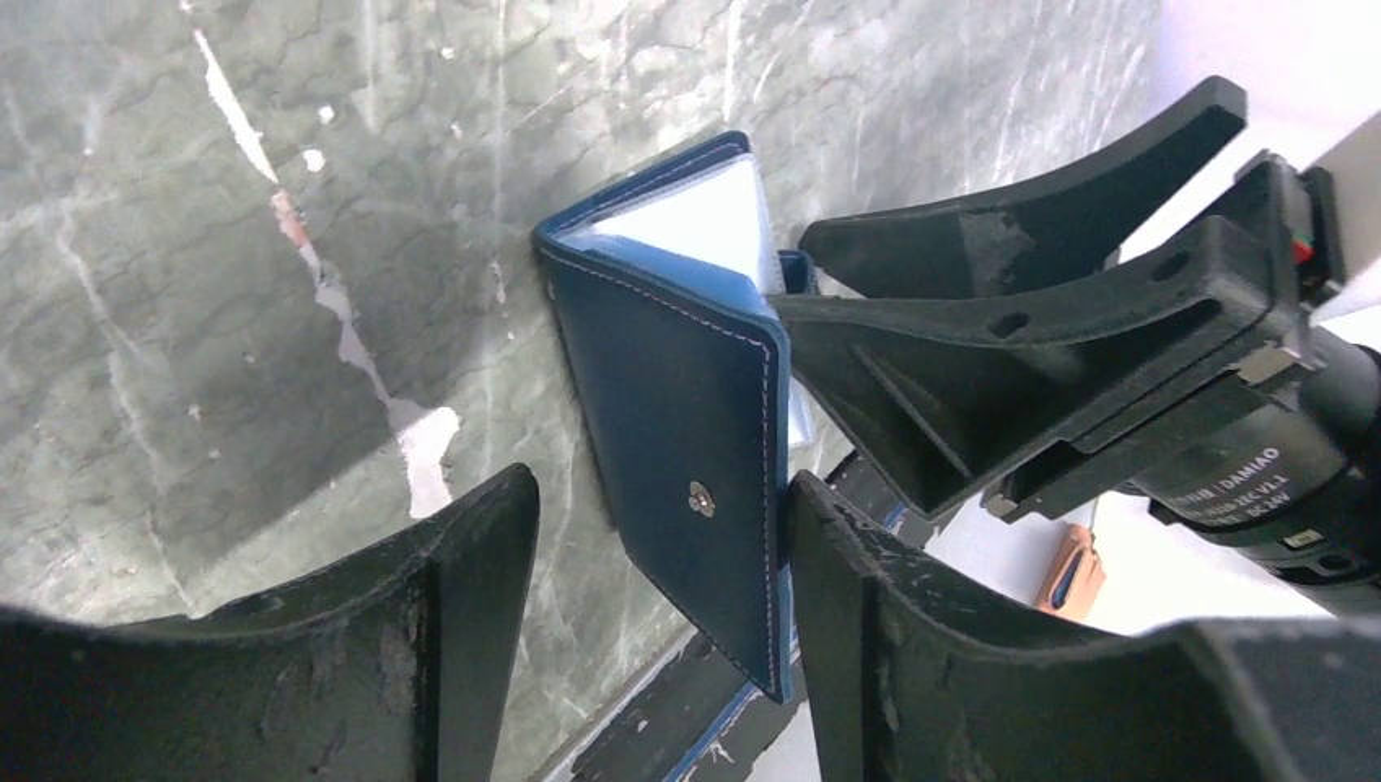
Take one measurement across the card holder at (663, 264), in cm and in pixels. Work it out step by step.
True size: about 13.2 cm
Edge pixels: (648, 169), (787, 660)
Size in the image = sqrt((787 - 648)^2 + (660 - 169)^2) = 510 px
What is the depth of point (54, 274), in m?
0.111
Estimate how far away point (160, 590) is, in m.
0.134
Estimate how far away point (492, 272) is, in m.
0.168
